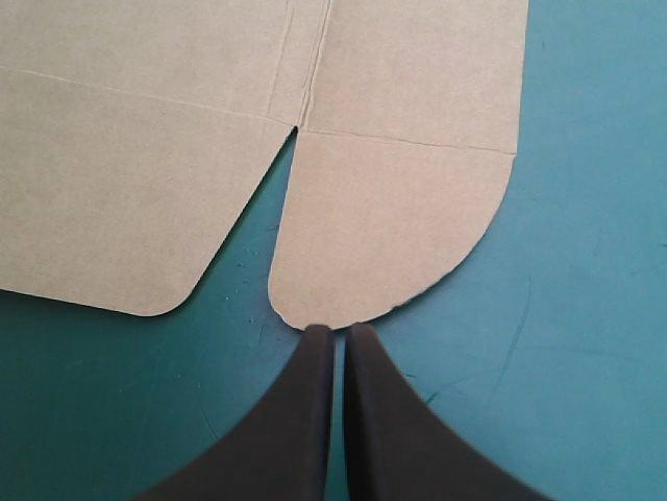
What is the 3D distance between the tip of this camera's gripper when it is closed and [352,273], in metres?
0.09

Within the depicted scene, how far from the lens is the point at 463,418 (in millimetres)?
190

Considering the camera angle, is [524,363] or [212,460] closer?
[212,460]

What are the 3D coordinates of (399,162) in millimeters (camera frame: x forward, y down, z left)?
(226, -28, -30)

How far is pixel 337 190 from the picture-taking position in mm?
224

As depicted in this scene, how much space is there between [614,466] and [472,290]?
0.247 ft

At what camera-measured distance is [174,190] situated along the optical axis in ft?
0.76

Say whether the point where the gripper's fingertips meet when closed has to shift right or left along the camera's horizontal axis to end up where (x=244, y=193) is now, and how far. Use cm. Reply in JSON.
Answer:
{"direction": "left", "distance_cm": 4.0}

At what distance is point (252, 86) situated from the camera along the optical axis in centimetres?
24.4

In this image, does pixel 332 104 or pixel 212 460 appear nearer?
pixel 212 460

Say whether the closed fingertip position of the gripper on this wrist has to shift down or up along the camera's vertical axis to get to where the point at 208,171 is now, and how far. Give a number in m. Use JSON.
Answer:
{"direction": "up", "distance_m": 0.057}

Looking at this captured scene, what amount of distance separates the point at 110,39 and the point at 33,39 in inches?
1.51

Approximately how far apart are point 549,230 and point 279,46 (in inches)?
5.84

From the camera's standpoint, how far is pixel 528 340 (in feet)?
0.64

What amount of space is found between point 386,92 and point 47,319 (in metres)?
0.17

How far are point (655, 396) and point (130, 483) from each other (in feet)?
0.63

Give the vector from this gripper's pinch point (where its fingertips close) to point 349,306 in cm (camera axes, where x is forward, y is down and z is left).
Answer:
(8.6, 0.0, -0.6)

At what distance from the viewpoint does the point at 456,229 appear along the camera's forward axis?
0.21 m

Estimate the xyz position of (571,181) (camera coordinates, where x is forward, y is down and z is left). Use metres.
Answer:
(0.214, -0.019, -0.099)

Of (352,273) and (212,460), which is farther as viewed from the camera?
(352,273)

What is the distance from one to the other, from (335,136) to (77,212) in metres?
0.12

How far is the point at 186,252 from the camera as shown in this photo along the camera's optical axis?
22.0 centimetres

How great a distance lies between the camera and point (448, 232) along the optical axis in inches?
8.44

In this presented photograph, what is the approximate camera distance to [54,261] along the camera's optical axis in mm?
223

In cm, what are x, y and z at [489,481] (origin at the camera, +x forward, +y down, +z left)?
(6.3, 3.1, -1.9)
